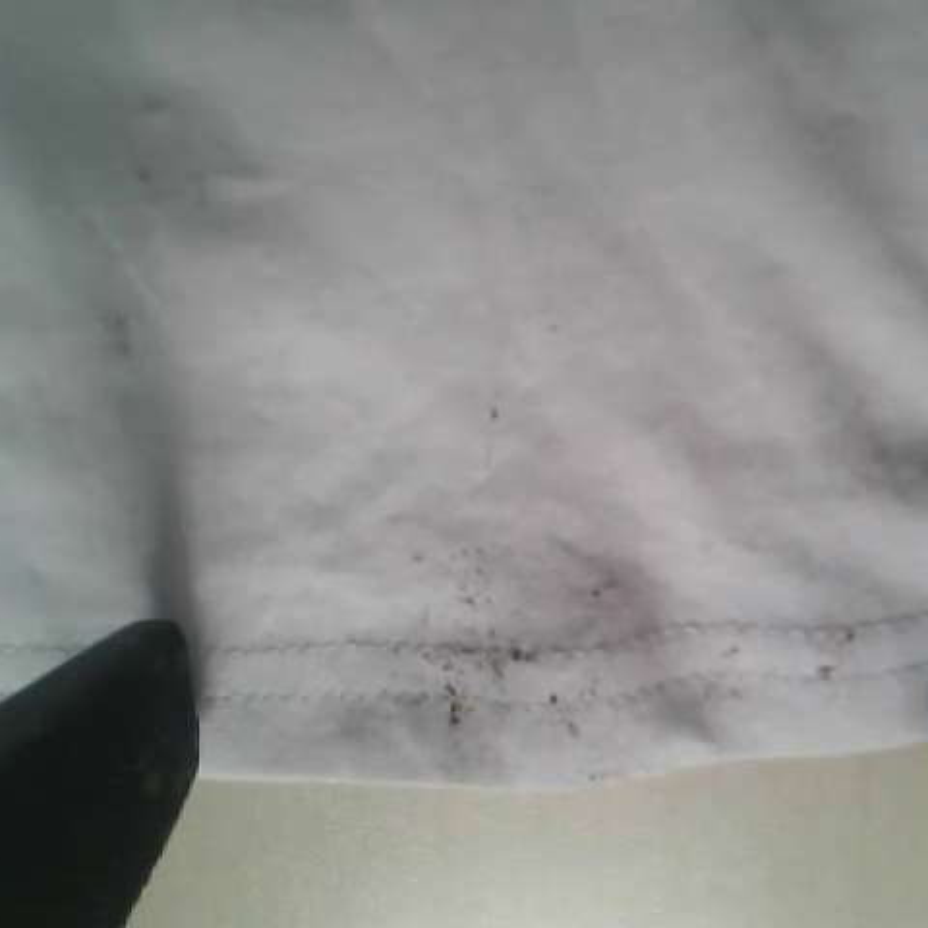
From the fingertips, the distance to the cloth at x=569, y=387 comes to 3.7 centimetres.
